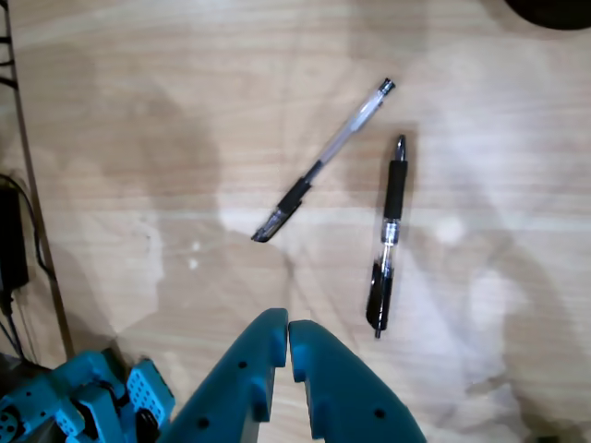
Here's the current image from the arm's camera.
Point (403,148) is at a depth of 17.6 cm.
